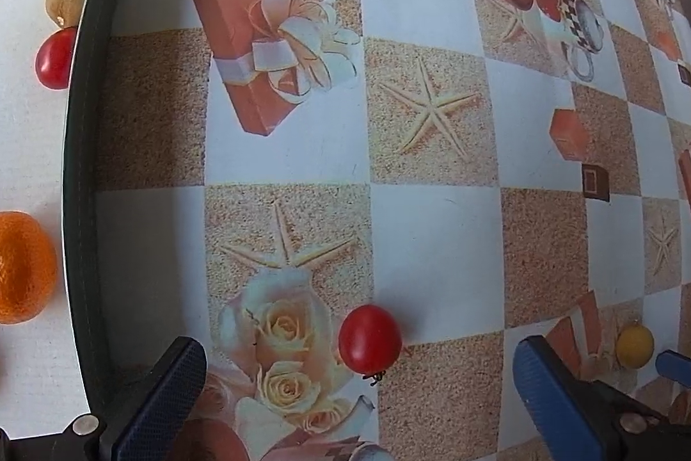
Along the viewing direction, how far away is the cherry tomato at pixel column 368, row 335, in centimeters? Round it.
13 centimeters
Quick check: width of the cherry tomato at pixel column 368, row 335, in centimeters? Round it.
2 centimeters
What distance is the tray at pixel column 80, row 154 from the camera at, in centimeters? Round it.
10 centimeters
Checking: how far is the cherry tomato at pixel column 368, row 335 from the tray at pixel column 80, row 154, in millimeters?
111 millimeters
